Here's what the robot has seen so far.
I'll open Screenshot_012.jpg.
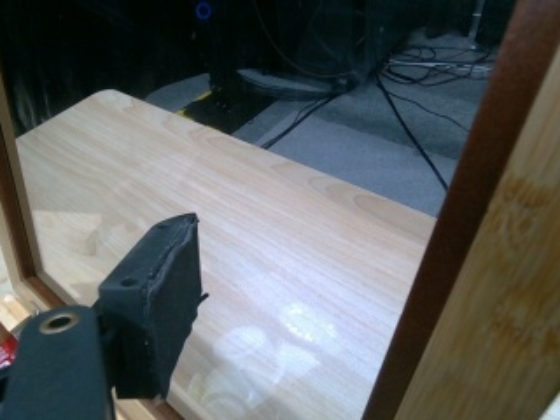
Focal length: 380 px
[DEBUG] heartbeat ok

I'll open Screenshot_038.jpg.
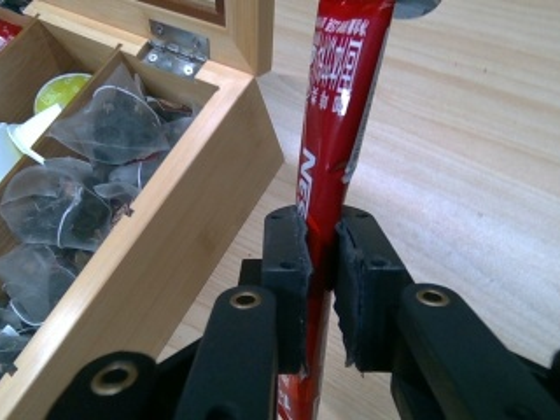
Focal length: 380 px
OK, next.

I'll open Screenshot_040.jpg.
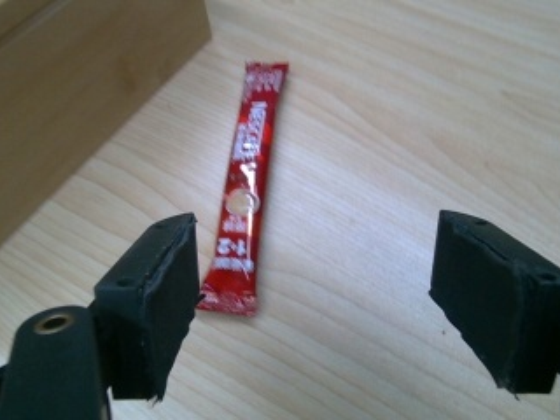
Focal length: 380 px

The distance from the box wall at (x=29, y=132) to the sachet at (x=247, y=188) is 4.1 inches.
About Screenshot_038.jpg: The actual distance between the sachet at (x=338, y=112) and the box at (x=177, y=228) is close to 4.4 inches.
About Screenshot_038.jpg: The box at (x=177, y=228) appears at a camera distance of 6.7 inches.
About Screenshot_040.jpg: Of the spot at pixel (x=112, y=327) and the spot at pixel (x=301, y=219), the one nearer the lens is the spot at pixel (x=112, y=327).
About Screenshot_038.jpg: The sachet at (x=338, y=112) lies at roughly 3.2 inches from the camera.
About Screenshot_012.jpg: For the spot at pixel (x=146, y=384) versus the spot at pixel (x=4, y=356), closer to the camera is the spot at pixel (x=146, y=384).
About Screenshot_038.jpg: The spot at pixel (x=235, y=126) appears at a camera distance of 6.9 inches.
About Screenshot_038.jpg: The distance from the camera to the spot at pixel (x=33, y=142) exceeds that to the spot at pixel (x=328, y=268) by 3.4 inches.
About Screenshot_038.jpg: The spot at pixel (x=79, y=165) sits 6.8 inches from the camera.
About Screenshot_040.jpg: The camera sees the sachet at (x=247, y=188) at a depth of 7.4 inches.
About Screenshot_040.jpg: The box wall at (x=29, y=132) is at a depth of 6.8 inches.
